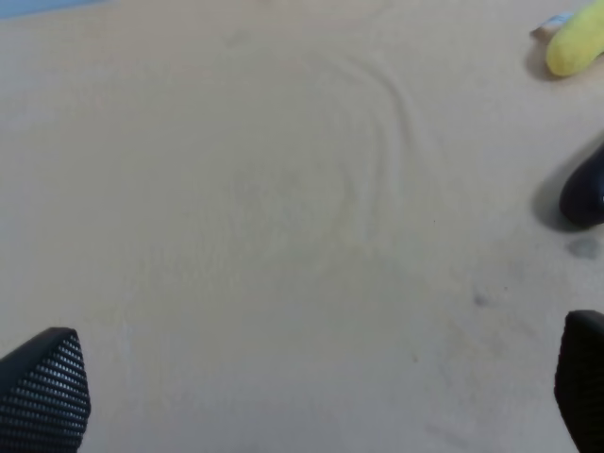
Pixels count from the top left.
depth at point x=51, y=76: 54 centimetres.
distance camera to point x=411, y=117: 50 centimetres.
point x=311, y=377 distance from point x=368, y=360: 4 centimetres.
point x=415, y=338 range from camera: 39 centimetres.
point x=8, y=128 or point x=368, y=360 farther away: Point x=8, y=128.
